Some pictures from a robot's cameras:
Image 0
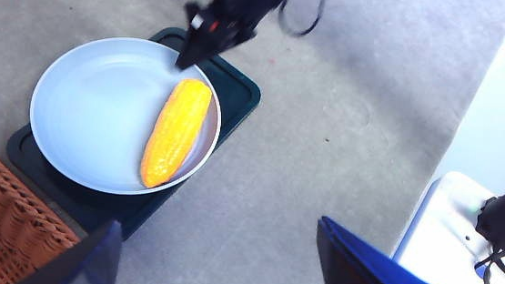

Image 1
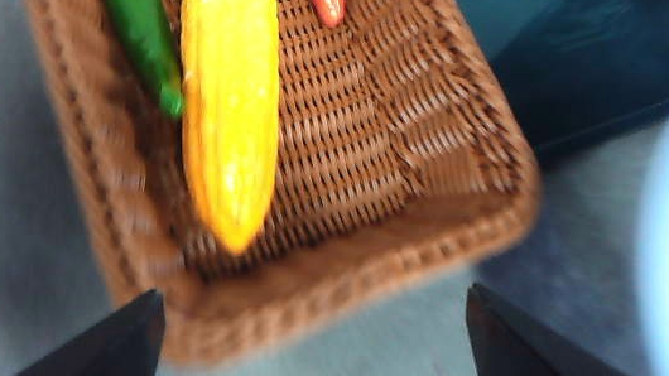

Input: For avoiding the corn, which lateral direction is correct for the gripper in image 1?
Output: right
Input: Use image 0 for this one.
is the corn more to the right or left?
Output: left
